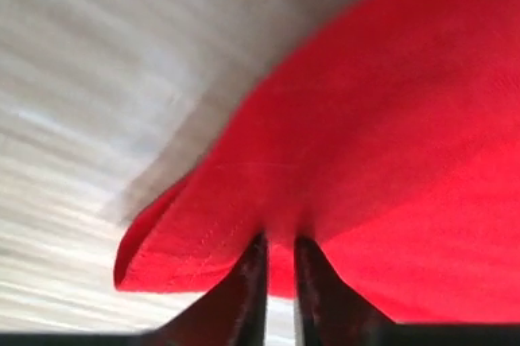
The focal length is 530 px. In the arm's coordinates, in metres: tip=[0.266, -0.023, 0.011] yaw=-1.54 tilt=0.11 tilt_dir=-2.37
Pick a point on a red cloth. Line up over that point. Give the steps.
Red cloth: at (496, 142)
Spot straight below the gripper: (283, 244)
Error right in the image: about 0.045 m
Error up in the image: about 0.046 m
Image right, in the arm's axes = (cos(yaw), sin(yaw)) = (cos(-1.54), sin(-1.54)) = (0.031, -1.000)
Image up, in the arm's axes = (-sin(yaw), cos(yaw)) = (1.000, 0.031)
Move = error right * image right + error up * image up = 0.045 * (0.031, -1.000) + 0.046 * (1.000, 0.031) = (0.047, -0.044) m
New position = tip + move = (0.266, -0.023) + (0.047, -0.044) = (0.313, -0.067) m
Length of the move = sqrt(0.047^2 + (-0.044)^2) = 0.064 m
Lined up before the move (within 0.02 m)? 0.064 >= 0.02, so no
